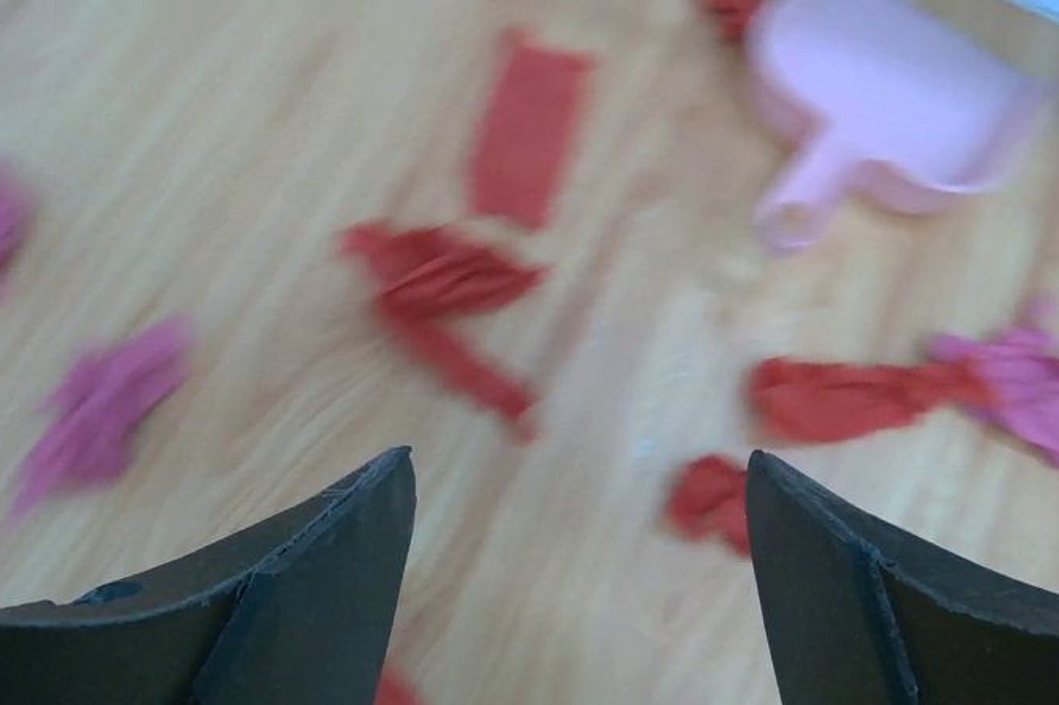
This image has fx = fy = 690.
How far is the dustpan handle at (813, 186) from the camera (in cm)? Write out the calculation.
Actual size ≈ 6.4 cm
Edges: (771, 244), (845, 145)
Size in the image = √((845 − 771)² + (244 − 145)²) = 124 px
Distance = focal length × actual size / size in the image = 690 × 6.4 / 124 = 35.6 cm
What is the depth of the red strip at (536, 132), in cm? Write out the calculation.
Actual size ≈ 4.8 cm
Edges: (482, 117), (573, 142)
Size in the image = √((573 − 482)² + (142 − 117)²) = 94 px
Distance = focal length × actual size / size in the image = 690 × 4.8 / 94 = 35.2 cm
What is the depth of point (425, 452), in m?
0.303
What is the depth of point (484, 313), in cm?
31.9
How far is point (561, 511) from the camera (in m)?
0.302
